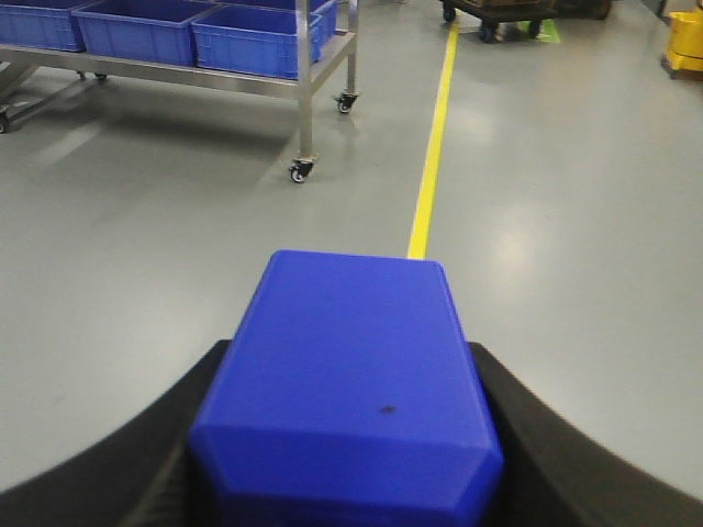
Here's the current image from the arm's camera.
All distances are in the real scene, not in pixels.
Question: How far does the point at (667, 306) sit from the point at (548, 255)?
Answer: 1.2 feet.

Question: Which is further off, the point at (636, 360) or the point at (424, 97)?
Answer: The point at (424, 97).

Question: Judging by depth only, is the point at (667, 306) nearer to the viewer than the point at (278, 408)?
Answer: No.

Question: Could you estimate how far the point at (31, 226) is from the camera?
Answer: 6.1 feet.

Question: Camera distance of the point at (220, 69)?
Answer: 6.8 feet.

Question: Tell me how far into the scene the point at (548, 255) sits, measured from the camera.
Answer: 6.0 feet.

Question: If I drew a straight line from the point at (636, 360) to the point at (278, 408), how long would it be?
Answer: 5.3 feet.

